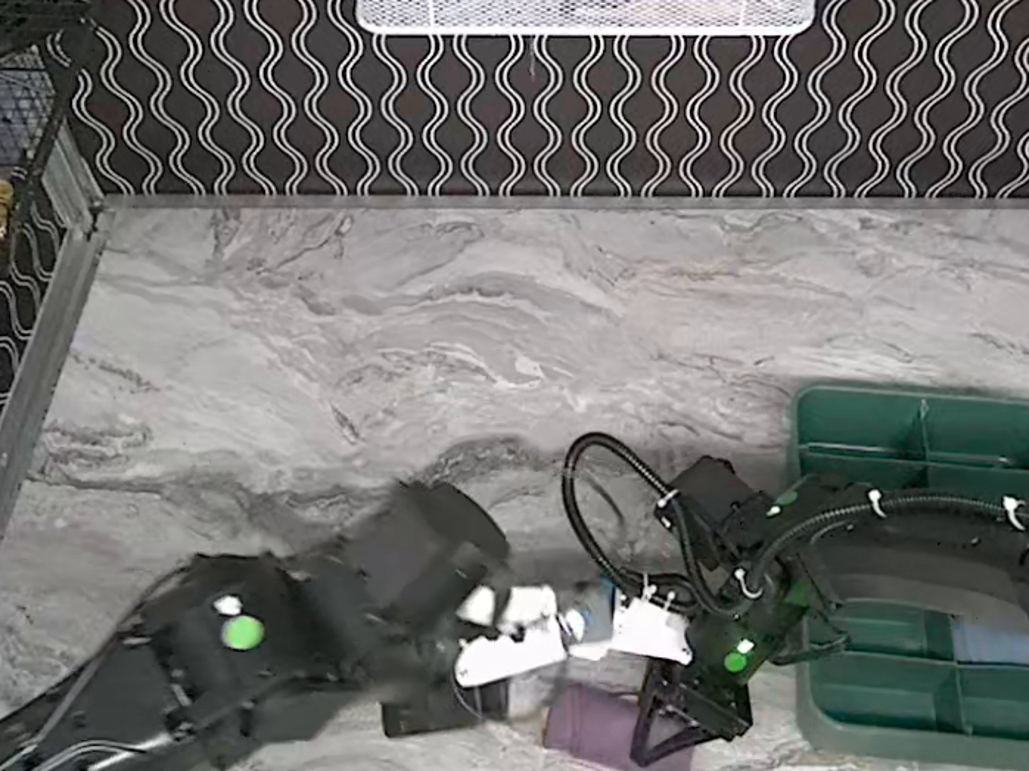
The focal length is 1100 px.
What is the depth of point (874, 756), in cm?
85.8
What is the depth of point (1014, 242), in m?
1.197
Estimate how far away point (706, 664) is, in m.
0.791
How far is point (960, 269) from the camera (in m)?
1.177
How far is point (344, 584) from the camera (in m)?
0.531
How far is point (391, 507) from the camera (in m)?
0.533
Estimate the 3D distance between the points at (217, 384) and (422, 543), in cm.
63.7
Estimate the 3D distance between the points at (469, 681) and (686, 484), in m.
0.236
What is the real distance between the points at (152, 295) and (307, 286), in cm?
15.9
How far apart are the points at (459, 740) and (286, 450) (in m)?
0.320
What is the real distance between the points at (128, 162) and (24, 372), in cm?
25.8
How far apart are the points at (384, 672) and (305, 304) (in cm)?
63.8
